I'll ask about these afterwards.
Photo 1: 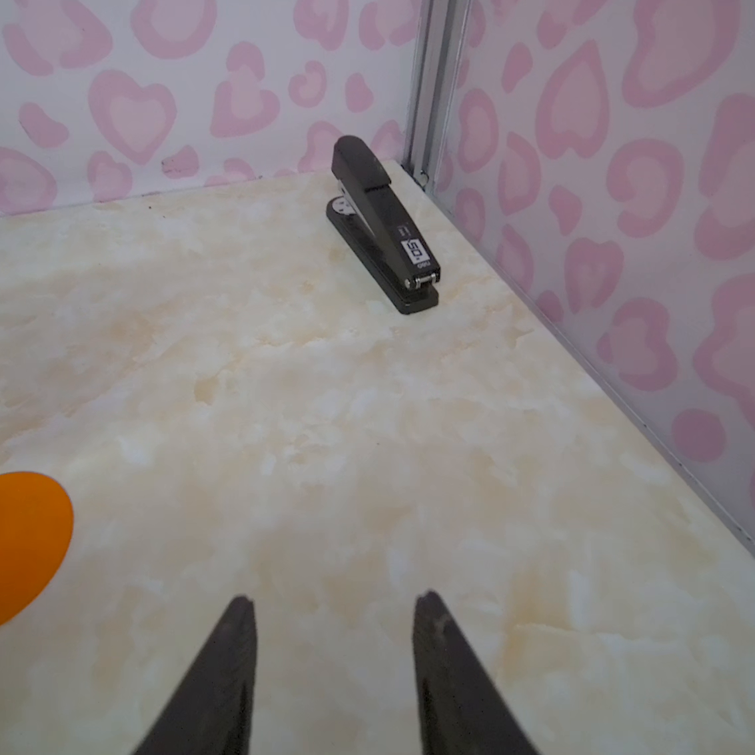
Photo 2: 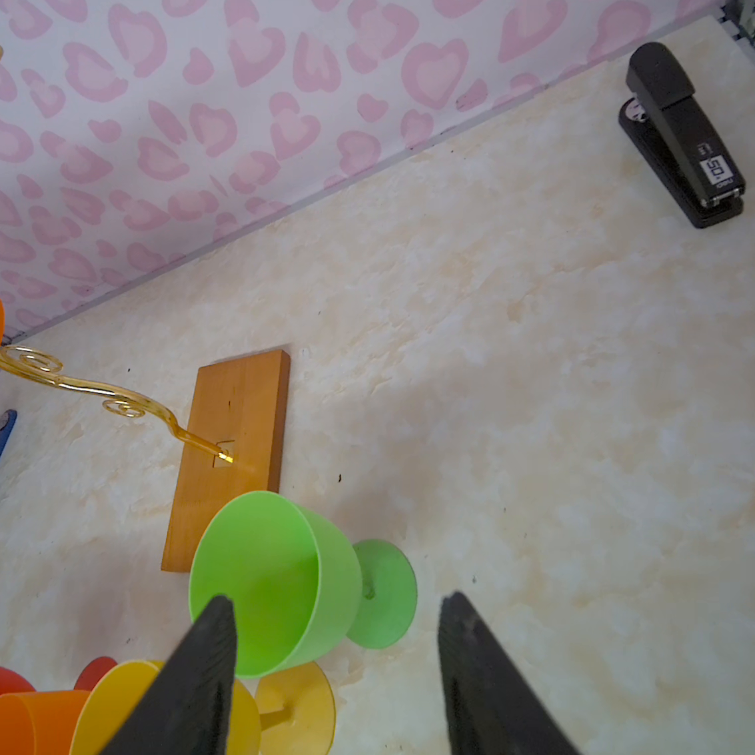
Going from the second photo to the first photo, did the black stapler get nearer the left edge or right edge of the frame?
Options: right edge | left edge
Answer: left edge
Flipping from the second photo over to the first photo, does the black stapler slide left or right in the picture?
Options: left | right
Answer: left
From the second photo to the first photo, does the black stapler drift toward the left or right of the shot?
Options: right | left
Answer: left
